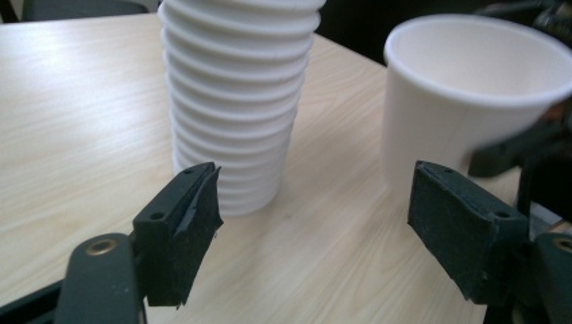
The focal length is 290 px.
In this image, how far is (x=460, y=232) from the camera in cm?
7.6

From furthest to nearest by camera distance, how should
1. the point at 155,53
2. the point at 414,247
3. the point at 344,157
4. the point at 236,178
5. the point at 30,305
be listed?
the point at 155,53 → the point at 344,157 → the point at 414,247 → the point at 236,178 → the point at 30,305

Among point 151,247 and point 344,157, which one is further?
point 344,157

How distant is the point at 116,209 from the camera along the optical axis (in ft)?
0.693

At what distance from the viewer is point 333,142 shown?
1.067ft

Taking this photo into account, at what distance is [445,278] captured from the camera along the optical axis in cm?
22.2

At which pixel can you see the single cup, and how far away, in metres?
(464, 101), 0.139 metres

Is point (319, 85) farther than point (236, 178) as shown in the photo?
Yes

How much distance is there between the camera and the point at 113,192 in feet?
0.728

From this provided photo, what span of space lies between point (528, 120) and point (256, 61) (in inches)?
5.49

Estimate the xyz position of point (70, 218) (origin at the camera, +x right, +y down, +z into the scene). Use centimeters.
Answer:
(-14.8, 3.8, 20.0)

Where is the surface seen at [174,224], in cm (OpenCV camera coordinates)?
(-2.6, 1.5, 6.9)

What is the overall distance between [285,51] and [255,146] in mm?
63

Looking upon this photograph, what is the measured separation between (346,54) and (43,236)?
19.80 inches

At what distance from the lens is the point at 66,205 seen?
8.11 inches

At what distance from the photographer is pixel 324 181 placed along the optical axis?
0.276m

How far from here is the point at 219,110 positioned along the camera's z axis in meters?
0.166

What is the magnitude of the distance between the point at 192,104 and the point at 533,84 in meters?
0.196
